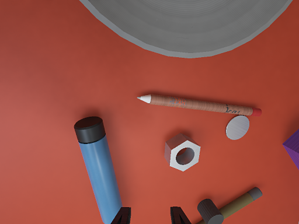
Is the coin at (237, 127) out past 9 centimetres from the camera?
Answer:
Yes.
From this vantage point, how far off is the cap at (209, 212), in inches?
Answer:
7.3 inches.
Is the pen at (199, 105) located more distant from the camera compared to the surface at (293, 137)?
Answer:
No.
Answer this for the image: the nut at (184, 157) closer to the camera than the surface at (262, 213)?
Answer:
Yes.
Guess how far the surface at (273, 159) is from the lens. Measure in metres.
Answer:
0.208 metres.
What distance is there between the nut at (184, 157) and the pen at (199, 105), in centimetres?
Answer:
4.9 centimetres.
